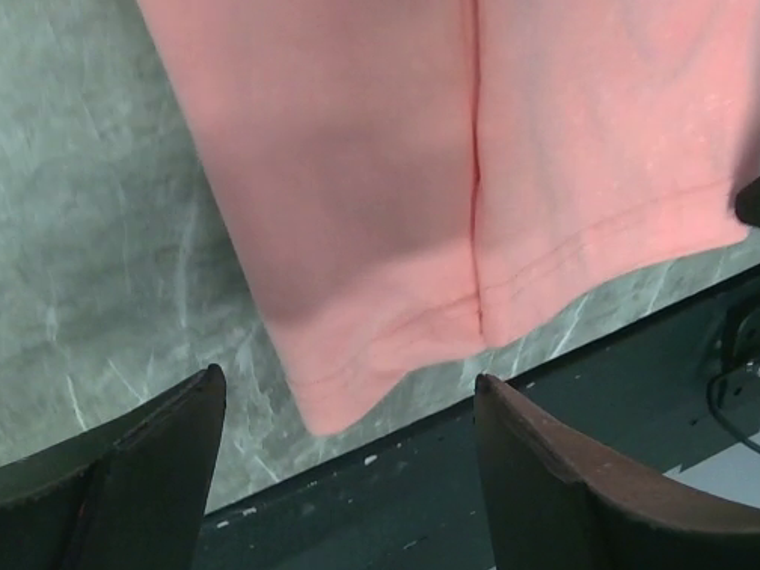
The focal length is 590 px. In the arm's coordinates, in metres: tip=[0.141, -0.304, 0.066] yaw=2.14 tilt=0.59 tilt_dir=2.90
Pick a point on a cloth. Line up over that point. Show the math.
Cloth: at (448, 137)
Going straight down, the gripper lands at: (286, 304)
Error right in the image ≈ 0.058 m
Error up in the image ≈ 0.047 m
Image right, in the arm's axes = (cos(yaw), sin(yaw)) = (cos(2.14), sin(2.14)) = (-0.539, 0.842)
Image up, in the arm's axes = (-sin(yaw), cos(yaw)) = (-0.842, -0.539)
Move = error right · image right + error up · image up = 0.058 · (-0.539, 0.842) + 0.047 · (-0.842, -0.539) = (-0.071, 0.024) m
Goal = tip + move = (0.141, -0.304) + (-0.071, 0.024) = (0.070, -0.280) m
Length of the move = √((-0.071)² + 0.024²) = 0.075 m
Lined up to begin with (within 0.02 m)? 0.075 ≥ 0.02, so no
